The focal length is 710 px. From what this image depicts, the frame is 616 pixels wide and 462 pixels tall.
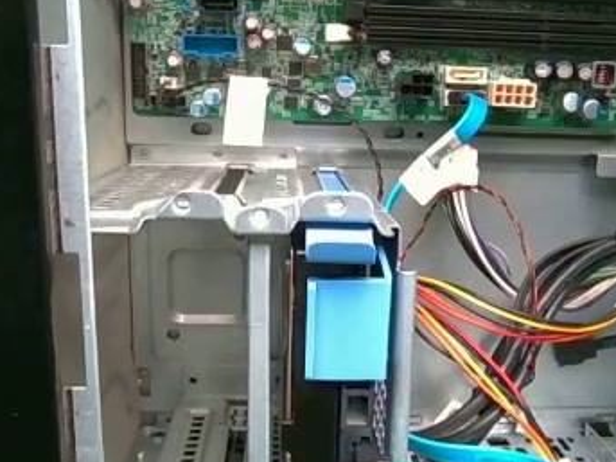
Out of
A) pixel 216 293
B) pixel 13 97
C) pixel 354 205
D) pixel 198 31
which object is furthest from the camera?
pixel 216 293

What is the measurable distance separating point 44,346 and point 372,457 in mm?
84

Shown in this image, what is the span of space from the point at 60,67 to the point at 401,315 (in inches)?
3.95

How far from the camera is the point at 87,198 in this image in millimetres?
157

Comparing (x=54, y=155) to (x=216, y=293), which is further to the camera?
(x=216, y=293)

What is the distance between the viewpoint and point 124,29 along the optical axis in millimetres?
296

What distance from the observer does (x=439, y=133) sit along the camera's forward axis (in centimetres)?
31.7

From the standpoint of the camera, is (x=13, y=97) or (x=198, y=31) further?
(x=198, y=31)

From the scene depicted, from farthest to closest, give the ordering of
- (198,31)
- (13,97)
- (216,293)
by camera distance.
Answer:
1. (216,293)
2. (198,31)
3. (13,97)

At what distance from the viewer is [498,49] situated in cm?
29.6

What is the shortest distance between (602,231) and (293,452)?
8.40 inches

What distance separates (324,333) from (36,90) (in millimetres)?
85

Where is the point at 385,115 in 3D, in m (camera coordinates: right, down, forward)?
(0.033, -0.049, 0.304)

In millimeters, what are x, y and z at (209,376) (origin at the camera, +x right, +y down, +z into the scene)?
(-47, 69, 338)

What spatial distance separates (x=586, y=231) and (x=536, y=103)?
0.070m

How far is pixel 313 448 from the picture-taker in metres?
0.185

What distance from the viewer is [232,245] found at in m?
0.327

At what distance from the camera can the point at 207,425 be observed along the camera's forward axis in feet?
1.029

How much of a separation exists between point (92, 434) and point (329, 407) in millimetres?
59

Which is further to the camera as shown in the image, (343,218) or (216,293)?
(216,293)

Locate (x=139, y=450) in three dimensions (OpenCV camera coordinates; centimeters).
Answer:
(-7.0, 9.1, 29.2)

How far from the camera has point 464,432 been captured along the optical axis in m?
0.271

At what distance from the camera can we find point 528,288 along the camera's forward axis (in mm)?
290
